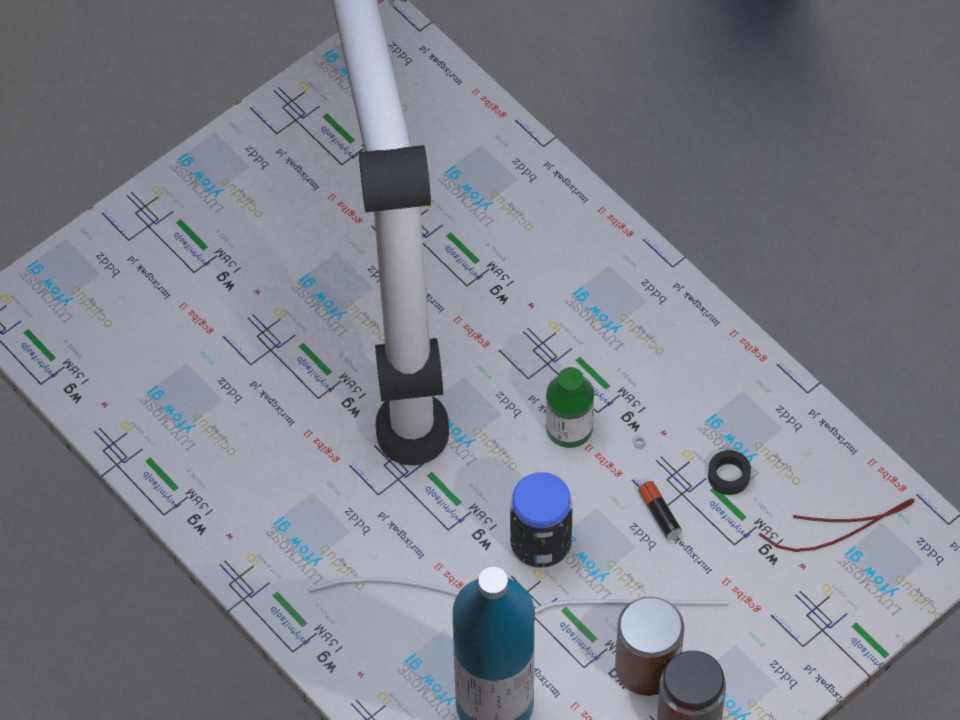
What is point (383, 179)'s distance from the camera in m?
3.586

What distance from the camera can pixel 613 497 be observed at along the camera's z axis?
12.915 feet

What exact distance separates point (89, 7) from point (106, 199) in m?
1.229

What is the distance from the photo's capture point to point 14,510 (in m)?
4.872

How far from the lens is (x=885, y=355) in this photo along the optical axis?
196.33 inches

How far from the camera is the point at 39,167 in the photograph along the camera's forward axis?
5166mm

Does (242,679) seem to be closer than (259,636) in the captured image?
No

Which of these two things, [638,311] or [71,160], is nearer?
[638,311]

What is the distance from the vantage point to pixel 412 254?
3.677m

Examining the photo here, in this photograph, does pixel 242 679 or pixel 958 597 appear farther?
pixel 242 679

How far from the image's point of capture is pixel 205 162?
4175mm

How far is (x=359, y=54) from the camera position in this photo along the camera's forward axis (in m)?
3.714

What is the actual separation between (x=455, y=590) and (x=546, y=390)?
0.255 metres

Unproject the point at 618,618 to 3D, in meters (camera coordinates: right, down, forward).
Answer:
(0.153, 0.285, 3.741)

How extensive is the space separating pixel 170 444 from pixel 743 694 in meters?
0.734

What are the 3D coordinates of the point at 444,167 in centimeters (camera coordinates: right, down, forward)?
(-4.4, -23.6, 416.8)

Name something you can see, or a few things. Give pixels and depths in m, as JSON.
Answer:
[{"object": "jar", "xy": [692, 688], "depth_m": 3.696}]

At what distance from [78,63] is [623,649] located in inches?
74.12
